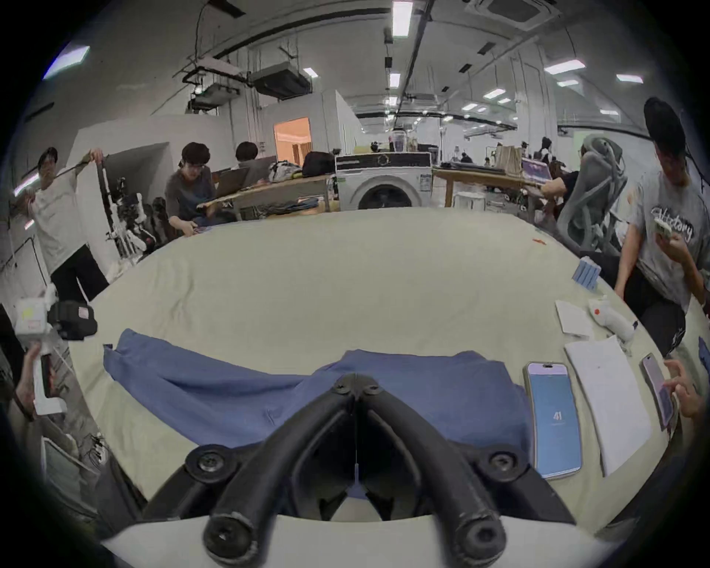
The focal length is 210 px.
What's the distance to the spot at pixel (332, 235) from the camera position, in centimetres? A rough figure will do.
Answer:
67 cm
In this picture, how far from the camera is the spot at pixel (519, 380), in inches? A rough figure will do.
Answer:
7 in
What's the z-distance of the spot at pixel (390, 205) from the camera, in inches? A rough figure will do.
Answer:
50 in
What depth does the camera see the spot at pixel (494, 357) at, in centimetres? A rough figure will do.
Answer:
22 cm
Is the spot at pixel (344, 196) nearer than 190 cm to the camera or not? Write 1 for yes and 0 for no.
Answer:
1
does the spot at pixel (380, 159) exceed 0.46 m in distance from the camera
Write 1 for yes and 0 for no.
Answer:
1
